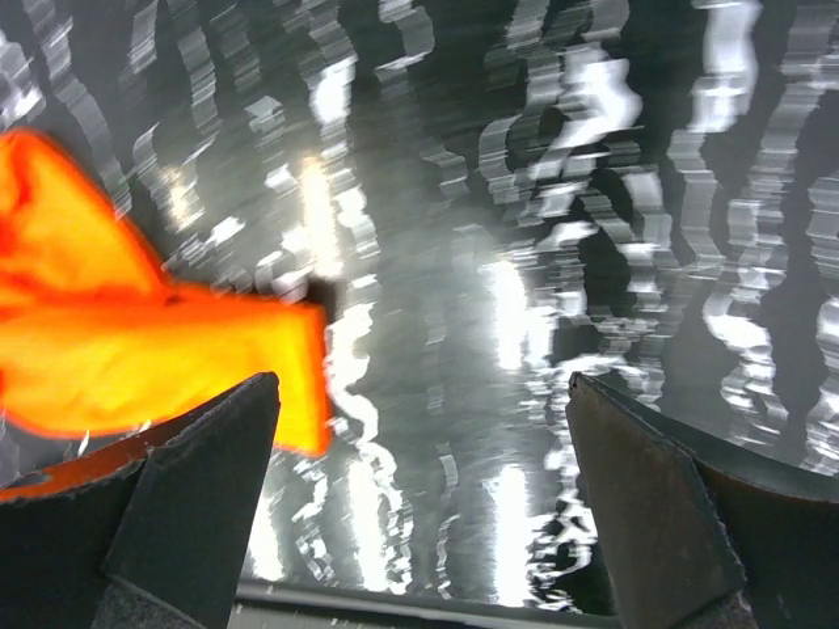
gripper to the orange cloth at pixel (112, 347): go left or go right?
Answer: left
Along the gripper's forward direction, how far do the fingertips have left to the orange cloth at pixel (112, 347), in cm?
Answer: 9.5
